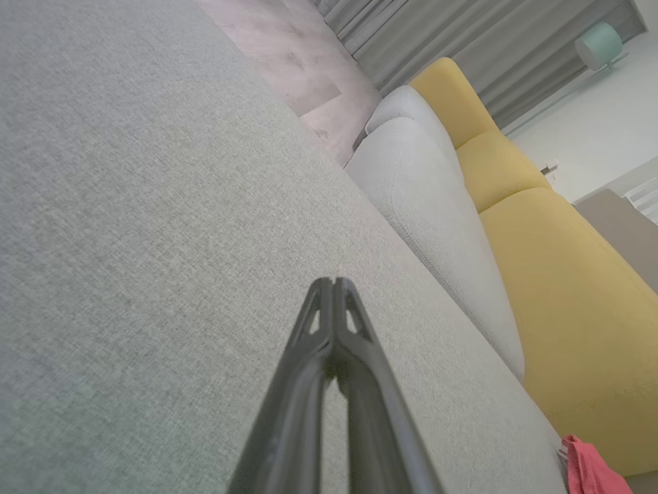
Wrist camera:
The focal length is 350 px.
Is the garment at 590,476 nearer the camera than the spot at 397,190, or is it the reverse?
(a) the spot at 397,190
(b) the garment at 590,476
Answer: b
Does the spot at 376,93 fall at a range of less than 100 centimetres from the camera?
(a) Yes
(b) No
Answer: b
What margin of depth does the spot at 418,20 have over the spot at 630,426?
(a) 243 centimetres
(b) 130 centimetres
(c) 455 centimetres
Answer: a
